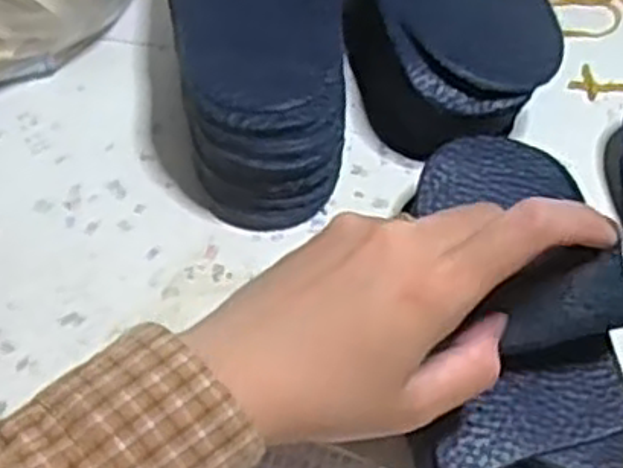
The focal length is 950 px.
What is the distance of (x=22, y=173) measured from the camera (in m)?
0.44

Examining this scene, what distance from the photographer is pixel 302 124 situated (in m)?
0.40

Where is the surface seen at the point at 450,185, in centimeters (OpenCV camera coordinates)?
(5.9, -2.1, 41.6)

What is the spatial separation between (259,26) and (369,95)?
9.4 centimetres

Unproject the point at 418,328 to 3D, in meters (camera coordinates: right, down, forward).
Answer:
(0.033, 0.030, 0.302)

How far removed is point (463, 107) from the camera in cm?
42.8

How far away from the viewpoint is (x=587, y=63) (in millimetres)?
512

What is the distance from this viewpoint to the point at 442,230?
315mm

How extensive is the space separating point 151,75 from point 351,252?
0.22 metres

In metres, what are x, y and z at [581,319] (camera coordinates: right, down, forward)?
(0.096, 0.031, 0.350)

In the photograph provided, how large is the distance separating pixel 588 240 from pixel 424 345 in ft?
0.21

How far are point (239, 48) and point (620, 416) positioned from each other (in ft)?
0.71

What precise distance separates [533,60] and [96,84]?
21.4 cm

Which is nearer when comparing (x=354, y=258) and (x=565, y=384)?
(x=354, y=258)

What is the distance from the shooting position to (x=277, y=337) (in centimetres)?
30.2

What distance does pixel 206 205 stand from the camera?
439 mm

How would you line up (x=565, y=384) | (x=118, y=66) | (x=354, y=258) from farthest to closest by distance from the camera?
(x=118, y=66)
(x=565, y=384)
(x=354, y=258)

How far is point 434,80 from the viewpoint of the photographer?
42.8cm

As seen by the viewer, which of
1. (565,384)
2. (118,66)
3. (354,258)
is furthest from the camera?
(118,66)

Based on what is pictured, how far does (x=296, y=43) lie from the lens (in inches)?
16.42

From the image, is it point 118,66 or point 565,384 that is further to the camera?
point 118,66

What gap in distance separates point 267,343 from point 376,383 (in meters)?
0.04
